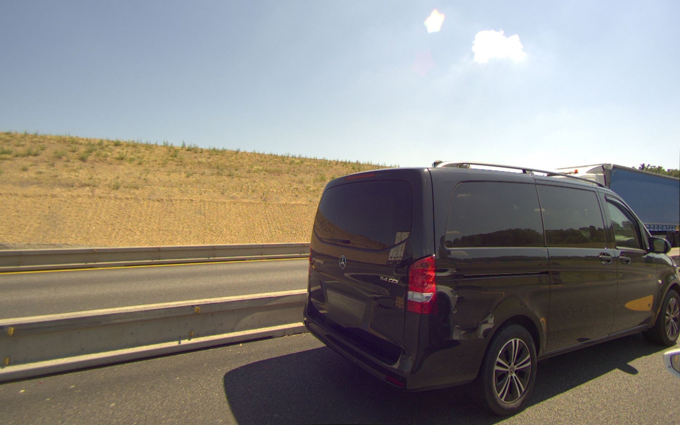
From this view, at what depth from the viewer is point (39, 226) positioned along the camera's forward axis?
26410 millimetres

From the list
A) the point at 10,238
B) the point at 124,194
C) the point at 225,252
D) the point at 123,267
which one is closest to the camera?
the point at 123,267

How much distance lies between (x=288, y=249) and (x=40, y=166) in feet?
154

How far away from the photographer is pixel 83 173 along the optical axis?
3751 cm

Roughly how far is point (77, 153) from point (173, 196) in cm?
1520

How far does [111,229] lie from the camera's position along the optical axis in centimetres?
2844

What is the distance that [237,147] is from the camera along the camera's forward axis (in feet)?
178

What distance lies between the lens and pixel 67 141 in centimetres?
4145

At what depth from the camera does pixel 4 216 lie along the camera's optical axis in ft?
86.8

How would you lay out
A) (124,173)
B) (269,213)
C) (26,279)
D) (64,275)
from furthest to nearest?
(124,173) → (64,275) → (26,279) → (269,213)

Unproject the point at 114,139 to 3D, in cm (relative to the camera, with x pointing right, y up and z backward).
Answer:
(-2941, 939, -4489)

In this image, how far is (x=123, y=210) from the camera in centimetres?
3108

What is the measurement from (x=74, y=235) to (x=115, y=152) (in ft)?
65.5

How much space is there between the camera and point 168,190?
117ft

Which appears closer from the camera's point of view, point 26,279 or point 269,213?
point 269,213

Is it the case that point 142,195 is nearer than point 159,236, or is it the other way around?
point 159,236

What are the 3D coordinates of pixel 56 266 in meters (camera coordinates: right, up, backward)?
(-7.28, -1.25, -8.89)

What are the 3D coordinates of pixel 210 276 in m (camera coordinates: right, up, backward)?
(-3.01, -1.35, -7.97)

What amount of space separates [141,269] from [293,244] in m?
8.43

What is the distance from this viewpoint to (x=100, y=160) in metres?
40.7

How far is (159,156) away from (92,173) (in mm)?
8429

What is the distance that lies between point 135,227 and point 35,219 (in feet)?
22.0
